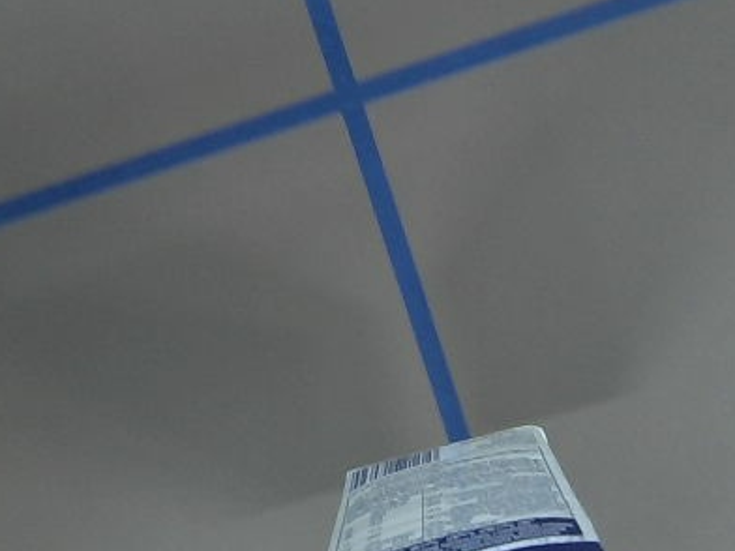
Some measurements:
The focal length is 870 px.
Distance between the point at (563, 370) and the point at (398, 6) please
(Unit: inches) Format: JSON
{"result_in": 6.8}

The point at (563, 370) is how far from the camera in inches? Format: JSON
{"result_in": 15.1}

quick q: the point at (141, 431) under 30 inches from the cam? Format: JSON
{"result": true}

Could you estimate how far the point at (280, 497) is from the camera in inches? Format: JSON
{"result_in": 15.5}

